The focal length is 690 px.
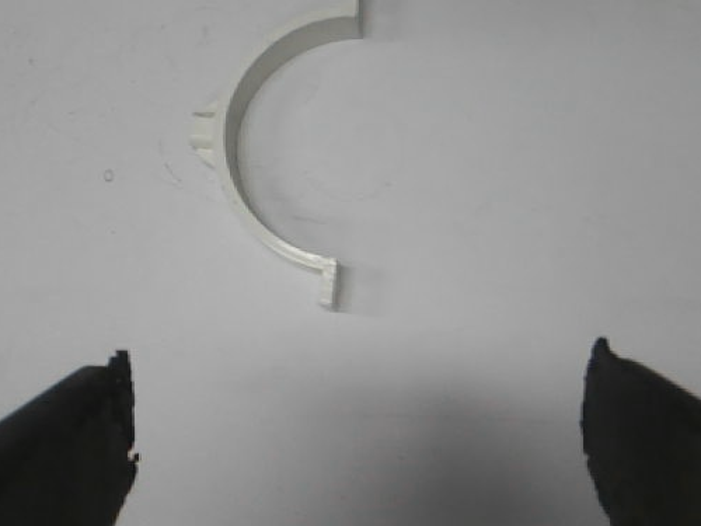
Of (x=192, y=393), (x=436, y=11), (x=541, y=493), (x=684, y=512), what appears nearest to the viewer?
(x=684, y=512)

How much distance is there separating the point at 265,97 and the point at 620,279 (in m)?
0.18

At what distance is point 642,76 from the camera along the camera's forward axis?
31.1 cm

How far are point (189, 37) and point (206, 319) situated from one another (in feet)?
0.46

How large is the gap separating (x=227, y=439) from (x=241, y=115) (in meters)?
0.15

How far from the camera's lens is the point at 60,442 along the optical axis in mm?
88

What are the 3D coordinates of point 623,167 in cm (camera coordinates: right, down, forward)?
(12.1, -4.2, 30.4)

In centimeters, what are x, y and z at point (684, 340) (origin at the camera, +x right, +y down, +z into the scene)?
(13.9, 3.2, 28.9)

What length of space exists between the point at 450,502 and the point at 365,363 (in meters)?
0.07

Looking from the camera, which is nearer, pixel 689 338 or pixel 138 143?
pixel 689 338

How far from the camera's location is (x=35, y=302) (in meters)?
0.32

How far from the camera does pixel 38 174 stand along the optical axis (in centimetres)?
33.0

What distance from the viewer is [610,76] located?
0.31 meters

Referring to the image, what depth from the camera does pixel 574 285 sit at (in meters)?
0.30

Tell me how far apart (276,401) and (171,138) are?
0.438ft

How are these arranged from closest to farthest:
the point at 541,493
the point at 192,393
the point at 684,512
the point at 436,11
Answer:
the point at 684,512 → the point at 541,493 → the point at 192,393 → the point at 436,11

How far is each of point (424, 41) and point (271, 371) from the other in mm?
169

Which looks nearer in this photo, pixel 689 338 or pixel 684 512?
pixel 684 512

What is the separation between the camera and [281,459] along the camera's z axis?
29.6cm

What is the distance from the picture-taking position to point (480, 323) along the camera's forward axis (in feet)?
0.98

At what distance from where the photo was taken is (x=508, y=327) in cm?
29.7

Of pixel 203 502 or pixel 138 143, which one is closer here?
pixel 203 502

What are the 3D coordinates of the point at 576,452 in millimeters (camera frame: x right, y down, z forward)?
(93, 78, 285)
